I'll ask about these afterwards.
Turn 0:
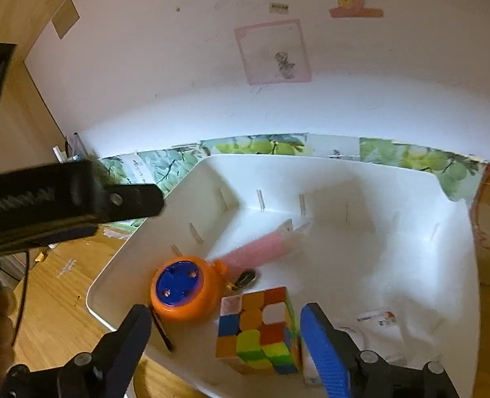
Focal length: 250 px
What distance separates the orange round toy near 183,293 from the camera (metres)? 0.223
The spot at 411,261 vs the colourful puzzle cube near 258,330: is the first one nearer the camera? No
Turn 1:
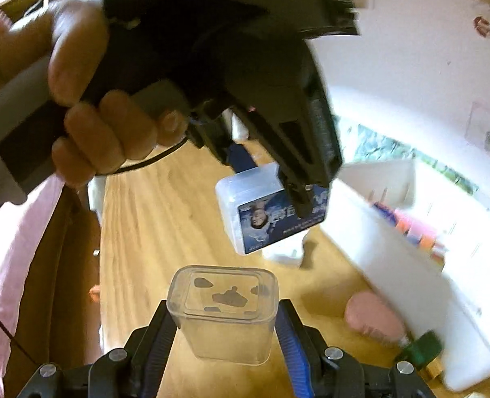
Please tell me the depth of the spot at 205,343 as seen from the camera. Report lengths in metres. 0.105
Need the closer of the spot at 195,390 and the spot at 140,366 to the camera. spot at 140,366
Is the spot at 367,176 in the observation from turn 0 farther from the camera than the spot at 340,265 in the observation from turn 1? No
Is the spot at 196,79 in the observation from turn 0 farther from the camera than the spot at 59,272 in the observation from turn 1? No
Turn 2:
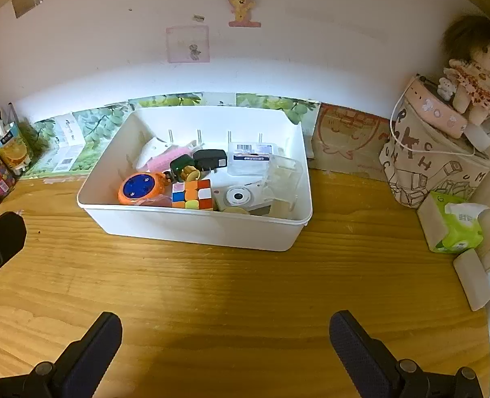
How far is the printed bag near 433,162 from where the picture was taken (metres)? 0.327
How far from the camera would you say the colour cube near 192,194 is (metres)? 0.331
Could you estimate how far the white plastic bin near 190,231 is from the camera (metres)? 0.310
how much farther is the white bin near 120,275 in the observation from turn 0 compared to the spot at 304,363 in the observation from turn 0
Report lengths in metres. 0.059
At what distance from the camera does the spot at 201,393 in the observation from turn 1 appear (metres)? 0.151
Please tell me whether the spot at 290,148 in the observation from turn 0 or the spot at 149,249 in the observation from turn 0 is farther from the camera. spot at 290,148 in the observation from turn 0
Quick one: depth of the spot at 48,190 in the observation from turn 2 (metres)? 0.413
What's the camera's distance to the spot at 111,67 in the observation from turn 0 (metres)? 0.313
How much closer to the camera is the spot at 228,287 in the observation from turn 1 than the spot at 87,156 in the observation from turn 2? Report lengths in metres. 0.375
